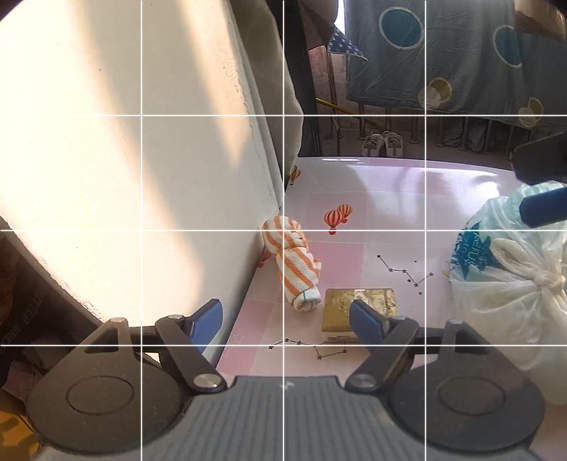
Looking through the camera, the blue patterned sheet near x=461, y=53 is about 30.8 inches away.
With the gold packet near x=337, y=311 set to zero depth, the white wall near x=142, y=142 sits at -3.3 inches.
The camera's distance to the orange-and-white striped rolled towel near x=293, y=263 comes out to 11.6 inches.
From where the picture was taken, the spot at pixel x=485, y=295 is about 7.3 inches away.
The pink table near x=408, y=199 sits 14.8 inches from the camera.
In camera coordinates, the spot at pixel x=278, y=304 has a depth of 11.9 inches.
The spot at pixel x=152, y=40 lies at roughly 6.0 inches from the camera.
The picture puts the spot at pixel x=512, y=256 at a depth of 7.4 inches.
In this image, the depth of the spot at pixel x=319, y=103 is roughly 49.8 inches.
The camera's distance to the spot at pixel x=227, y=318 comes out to 11.8 inches.
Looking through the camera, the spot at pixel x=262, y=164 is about 14.3 inches away.
